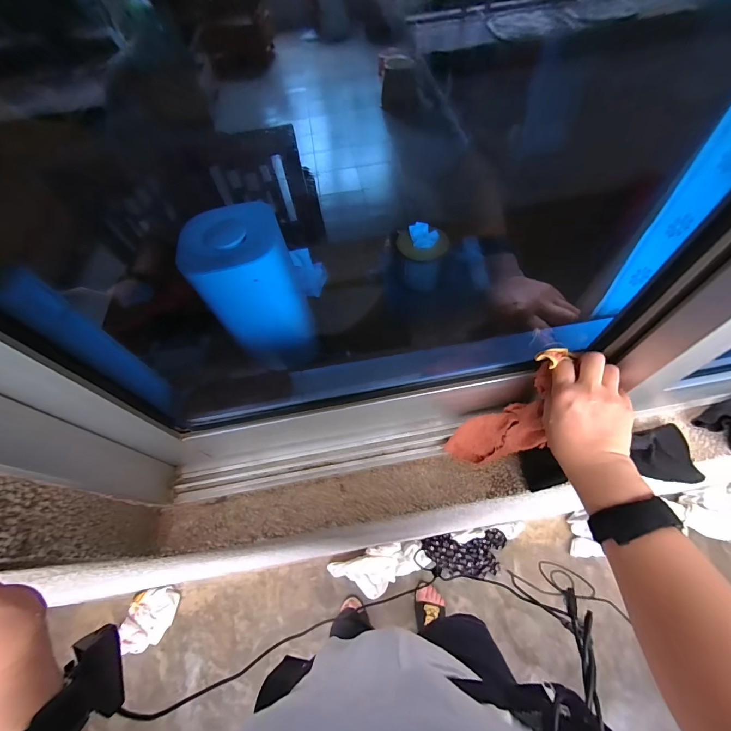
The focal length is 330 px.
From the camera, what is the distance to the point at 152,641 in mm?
1075

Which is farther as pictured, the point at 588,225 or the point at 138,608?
the point at 588,225

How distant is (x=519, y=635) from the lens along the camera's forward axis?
1065 millimetres

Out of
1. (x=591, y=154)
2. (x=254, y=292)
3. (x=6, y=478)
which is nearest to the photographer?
(x=6, y=478)

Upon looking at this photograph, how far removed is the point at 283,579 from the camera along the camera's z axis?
114.5 centimetres

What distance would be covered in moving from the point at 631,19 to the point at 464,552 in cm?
219.5

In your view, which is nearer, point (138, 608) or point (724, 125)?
point (724, 125)

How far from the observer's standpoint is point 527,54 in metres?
1.99

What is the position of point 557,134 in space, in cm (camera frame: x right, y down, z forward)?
(107.9, -129.6, 184.3)

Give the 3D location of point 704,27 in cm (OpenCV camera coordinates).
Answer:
(128.0, -127.8, 124.1)

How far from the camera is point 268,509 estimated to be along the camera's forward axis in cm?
42.9

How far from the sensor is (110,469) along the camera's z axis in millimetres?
641

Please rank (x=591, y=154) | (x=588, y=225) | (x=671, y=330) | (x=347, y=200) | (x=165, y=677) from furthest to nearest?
(x=347, y=200), (x=588, y=225), (x=591, y=154), (x=165, y=677), (x=671, y=330)

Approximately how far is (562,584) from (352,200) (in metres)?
2.30

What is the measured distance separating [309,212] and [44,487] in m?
0.93

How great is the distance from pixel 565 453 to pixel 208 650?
1326 millimetres

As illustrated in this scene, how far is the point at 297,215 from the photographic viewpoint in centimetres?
99.7

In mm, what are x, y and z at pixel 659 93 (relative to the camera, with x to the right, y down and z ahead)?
(1328, -1227, 1482)

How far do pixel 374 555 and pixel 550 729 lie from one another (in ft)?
2.92

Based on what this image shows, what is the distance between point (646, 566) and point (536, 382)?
0.20 meters

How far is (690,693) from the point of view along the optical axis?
8.62 inches

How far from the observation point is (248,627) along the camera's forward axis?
1.10 meters

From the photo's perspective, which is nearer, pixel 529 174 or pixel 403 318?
pixel 403 318
